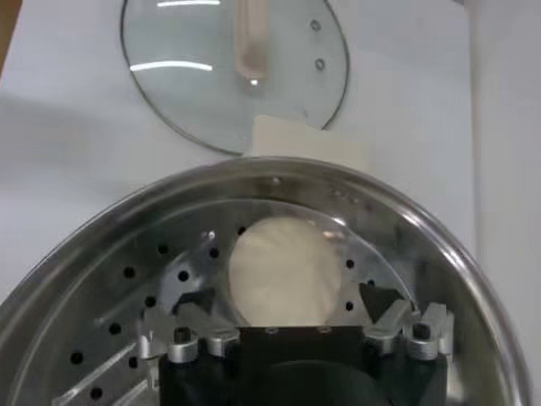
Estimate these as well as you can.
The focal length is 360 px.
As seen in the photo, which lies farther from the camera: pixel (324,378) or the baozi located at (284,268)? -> The baozi located at (284,268)
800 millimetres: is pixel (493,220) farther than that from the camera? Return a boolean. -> False
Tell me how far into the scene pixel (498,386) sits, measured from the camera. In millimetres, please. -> About 217 millimetres
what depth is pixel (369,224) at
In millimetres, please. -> About 241 millimetres
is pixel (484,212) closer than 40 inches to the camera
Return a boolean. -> True
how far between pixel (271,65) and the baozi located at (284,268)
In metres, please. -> About 0.306 metres
